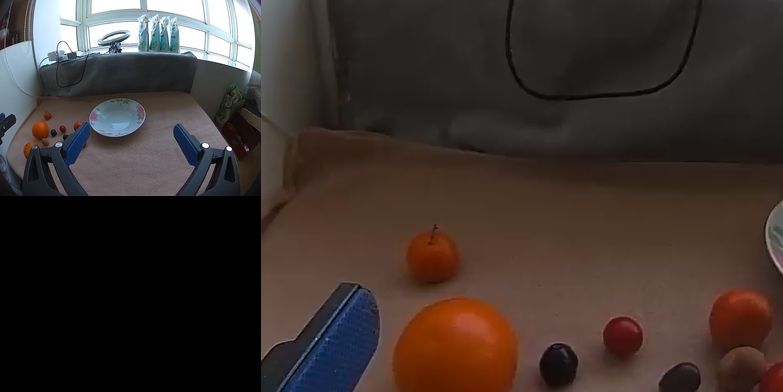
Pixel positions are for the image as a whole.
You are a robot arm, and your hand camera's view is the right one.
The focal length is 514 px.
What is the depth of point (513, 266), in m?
0.364
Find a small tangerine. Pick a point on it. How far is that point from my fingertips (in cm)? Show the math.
Where the fingertips would meet: at (594, 271), depth: about 13.1 cm
Small tangerine: at (433, 256), depth: about 33.8 cm
Forward = object depth - fingertip depth = 33.8 - 13.1 = 20.7 cm
Right of the fingertips: about -11.1 cm
Down from the fingertips: about 4.7 cm
Straight-line distance = sqrt(forward^2 + right^2 + down^2) = sqrt(20.7^2 + (-11.1)^2 + 4.7^2) = 24.0 cm
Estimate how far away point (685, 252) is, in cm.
38.6
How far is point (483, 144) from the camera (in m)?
0.473
